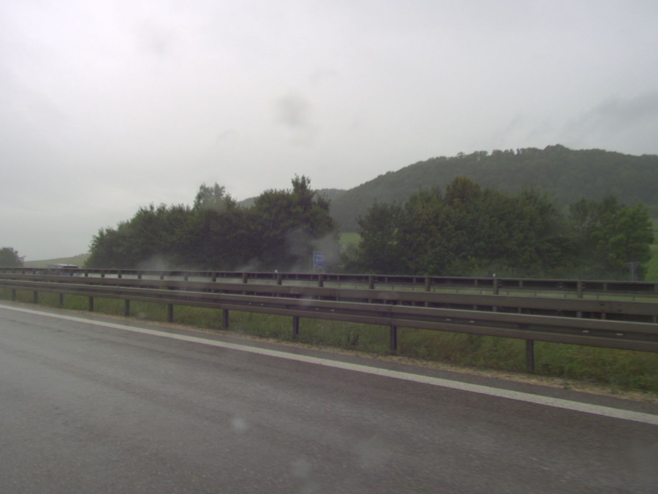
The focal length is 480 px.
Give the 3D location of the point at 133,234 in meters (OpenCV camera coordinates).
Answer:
(-27.89, -1.76, 65.99)

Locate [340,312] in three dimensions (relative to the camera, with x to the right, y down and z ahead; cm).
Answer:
(17, 106, 800)

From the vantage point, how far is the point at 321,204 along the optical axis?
2342 inches

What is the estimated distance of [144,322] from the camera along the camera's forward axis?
11.2 m

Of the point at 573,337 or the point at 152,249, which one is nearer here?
the point at 573,337

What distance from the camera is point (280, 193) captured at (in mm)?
58413

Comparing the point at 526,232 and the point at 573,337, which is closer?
the point at 573,337

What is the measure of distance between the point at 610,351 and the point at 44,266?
1973 cm

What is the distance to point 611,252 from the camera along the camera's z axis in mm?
50966

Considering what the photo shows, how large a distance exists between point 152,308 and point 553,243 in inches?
1944

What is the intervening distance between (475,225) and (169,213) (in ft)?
130

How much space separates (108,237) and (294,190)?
29030 mm

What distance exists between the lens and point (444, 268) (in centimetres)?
5195

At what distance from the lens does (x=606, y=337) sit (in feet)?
19.0

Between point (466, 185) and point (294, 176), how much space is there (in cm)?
2230

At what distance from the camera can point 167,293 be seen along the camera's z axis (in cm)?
1285

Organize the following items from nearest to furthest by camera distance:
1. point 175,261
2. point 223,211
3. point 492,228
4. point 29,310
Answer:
point 29,310, point 492,228, point 223,211, point 175,261

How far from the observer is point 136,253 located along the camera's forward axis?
65.2 metres

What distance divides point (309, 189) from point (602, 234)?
34.6 m

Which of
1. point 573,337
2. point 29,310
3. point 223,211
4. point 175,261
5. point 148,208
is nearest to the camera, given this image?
point 573,337

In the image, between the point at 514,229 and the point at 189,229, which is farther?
the point at 189,229

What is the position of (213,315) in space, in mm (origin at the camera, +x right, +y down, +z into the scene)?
(-2707, 1570, 11056)

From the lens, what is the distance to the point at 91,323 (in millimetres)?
10678
